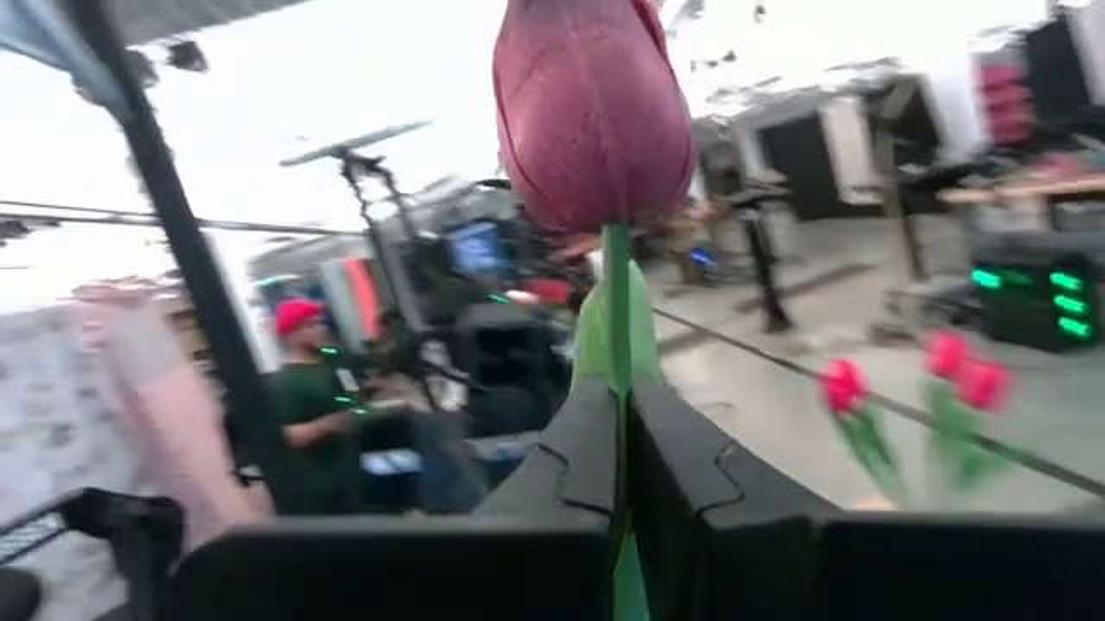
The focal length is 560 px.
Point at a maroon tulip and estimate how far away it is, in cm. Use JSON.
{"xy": [599, 156], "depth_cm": 9.4}
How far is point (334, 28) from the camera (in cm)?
309.3
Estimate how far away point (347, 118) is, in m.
4.03
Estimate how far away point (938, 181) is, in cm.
356.3
